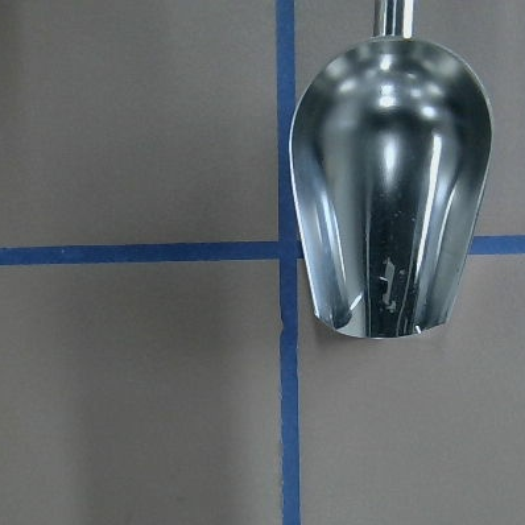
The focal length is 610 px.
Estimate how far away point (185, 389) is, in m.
0.34
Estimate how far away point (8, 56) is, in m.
0.34
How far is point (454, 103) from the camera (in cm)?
29.1
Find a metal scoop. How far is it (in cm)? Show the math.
Position in the image: (391, 185)
Opposite edges: (290, 169), (487, 169)
Size in the image = 487 - 290 = 197 px
Actual size: about 9.7 cm
Depth = focal length * actual size / size in the image = 610 * 9.7 / 197 = 30.0 cm
